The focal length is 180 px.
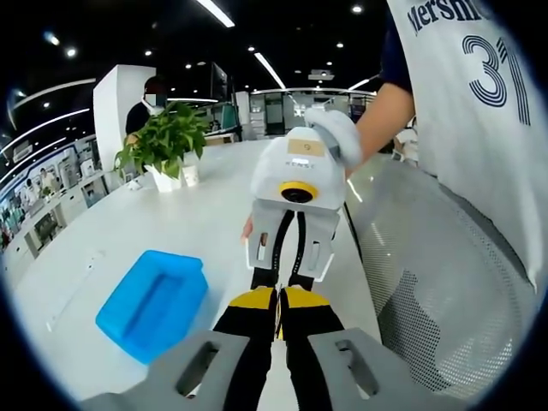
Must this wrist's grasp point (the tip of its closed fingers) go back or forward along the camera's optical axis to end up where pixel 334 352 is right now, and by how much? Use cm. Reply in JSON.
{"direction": "back", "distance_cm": 7.3}

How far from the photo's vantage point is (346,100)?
15.244 ft

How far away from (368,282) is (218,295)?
0.225m

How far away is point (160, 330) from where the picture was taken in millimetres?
123

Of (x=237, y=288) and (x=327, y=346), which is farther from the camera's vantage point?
(x=237, y=288)

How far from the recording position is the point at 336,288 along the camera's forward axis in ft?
0.750

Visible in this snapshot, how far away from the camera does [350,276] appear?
9.63 inches

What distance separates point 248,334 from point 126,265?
1.231 feet

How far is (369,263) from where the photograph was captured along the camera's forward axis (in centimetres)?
26.8

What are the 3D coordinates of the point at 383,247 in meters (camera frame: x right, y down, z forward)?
(0.184, 0.071, 0.267)

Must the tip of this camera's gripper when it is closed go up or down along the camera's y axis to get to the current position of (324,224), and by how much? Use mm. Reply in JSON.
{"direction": "up", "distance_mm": 43}

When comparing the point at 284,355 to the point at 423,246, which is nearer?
the point at 284,355

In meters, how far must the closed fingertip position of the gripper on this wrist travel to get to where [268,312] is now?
0.034

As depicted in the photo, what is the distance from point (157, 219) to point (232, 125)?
149.4cm

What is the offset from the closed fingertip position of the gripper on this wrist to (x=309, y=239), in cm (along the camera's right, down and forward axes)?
(2.5, -3.0, 3.6)

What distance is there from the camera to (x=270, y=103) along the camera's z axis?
4890mm

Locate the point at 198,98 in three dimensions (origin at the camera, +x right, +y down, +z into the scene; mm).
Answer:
(-2185, -3006, 4045)

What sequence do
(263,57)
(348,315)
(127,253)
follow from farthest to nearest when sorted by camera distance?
(263,57), (127,253), (348,315)

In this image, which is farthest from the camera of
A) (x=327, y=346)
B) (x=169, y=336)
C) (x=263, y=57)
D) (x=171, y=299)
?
(x=263, y=57)

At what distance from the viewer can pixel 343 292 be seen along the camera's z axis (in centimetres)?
22.0

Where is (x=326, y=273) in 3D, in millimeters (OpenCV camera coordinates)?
(77, 102, 255)

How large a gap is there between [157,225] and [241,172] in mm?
429

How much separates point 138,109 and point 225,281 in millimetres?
1561

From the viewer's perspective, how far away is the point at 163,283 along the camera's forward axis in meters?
0.239

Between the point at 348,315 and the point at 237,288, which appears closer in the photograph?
the point at 348,315

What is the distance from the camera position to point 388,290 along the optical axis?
207mm

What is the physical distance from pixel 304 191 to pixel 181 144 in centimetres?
57.8
